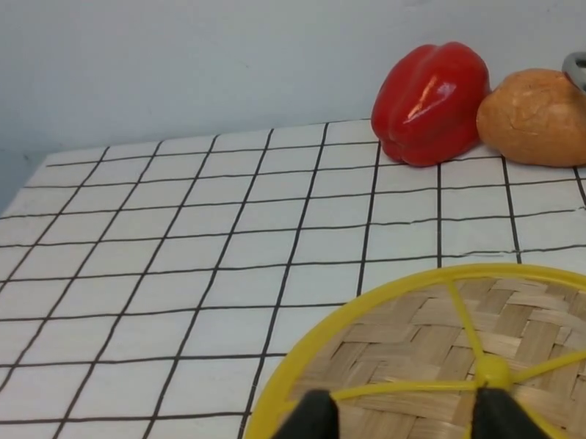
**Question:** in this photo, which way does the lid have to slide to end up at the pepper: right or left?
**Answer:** Left

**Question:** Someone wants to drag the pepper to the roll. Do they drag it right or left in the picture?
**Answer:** Right

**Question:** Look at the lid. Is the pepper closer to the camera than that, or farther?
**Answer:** Farther

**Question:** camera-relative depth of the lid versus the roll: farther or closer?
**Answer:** Closer

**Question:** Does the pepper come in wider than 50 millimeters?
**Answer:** Yes

